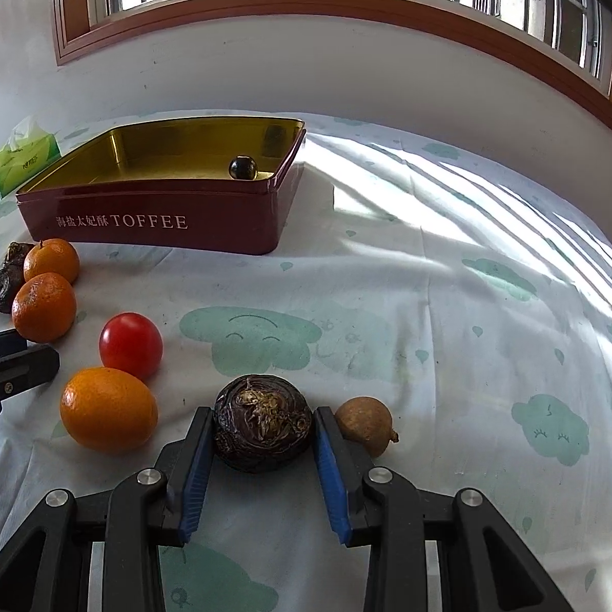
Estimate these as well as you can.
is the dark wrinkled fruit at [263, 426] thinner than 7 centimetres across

yes

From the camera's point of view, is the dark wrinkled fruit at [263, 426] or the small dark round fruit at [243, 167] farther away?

Comparing the small dark round fruit at [243, 167] with the dark wrinkled fruit at [263, 426], the object at greater depth is the small dark round fruit.

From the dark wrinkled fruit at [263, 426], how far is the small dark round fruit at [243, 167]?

The vector from the dark wrinkled fruit at [263, 426] to the small dark round fruit at [243, 167] has a length of 23.6 centimetres.

